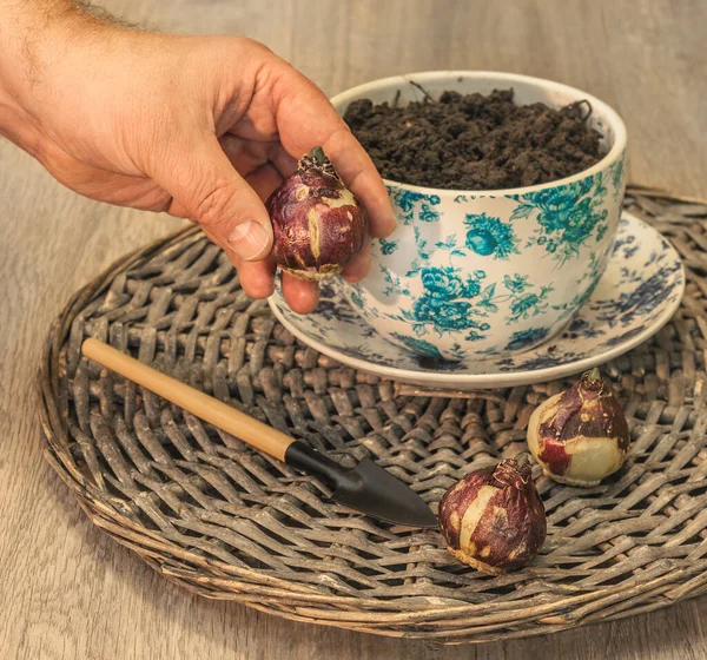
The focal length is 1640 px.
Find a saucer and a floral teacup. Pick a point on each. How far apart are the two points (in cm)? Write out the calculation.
Saucer: at (566, 354), depth ≈ 83.2 cm
Floral teacup: at (490, 239), depth ≈ 77.6 cm
Difference across the image ≈ 7.0 cm
Depth difference = 83.2 - 77.6 = 5.6 cm
Straight-line distance = √(difference across the image² + depth difference²) = √(7.0² + 5.6²) = 9.0 cm
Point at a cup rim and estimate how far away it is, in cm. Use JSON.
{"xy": [502, 78], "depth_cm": 87.2}
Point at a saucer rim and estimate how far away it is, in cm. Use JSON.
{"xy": [501, 377], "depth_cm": 77.6}
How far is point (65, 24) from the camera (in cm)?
78.3
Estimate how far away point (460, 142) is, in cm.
81.3
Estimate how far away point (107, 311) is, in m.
0.883
